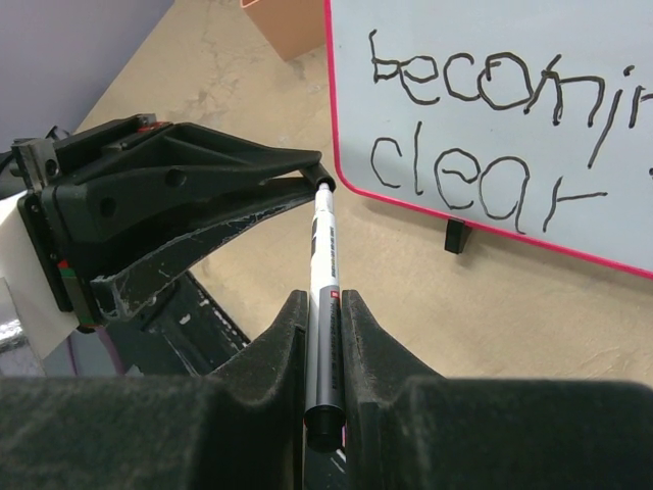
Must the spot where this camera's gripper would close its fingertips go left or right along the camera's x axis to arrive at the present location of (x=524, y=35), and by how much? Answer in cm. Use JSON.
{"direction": "right", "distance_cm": 11.7}

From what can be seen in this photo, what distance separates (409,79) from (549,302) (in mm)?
202

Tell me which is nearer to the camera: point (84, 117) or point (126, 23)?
point (126, 23)

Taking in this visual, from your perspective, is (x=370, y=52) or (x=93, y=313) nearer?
(x=93, y=313)

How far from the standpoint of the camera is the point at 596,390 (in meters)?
0.034

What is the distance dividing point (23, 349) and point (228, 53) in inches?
20.99

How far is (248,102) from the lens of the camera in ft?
1.765

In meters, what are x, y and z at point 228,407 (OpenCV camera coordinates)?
(-0.007, 0.012, 0.033)

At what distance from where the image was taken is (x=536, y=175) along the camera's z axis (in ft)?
0.997

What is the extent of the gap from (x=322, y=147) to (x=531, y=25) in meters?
0.252

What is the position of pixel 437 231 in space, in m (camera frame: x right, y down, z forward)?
(0.099, -0.012, 0.397)

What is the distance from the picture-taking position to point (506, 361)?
1.127 ft

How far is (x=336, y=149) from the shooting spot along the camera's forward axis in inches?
15.40

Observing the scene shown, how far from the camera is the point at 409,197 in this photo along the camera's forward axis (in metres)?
0.376

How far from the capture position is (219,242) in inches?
8.36

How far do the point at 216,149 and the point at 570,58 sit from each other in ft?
0.681

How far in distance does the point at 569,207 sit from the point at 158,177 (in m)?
0.265

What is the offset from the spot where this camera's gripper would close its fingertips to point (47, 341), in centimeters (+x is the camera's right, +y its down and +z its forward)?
(-10.7, 1.9, 2.0)

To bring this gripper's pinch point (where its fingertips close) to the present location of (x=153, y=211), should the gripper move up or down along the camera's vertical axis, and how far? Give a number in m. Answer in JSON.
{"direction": "up", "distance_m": 0.031}

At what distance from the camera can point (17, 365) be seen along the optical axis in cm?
12.7

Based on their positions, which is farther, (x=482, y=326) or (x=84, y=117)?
(x=84, y=117)

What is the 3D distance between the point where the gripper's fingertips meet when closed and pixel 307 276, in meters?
0.291

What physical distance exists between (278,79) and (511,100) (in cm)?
31.9

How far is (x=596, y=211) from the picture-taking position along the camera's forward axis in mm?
294

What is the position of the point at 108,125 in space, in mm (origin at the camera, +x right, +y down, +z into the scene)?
(-103, -57, 211)

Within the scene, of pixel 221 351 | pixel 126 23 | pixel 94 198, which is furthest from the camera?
pixel 126 23

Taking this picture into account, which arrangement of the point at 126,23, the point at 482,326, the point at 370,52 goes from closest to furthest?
the point at 370,52, the point at 482,326, the point at 126,23
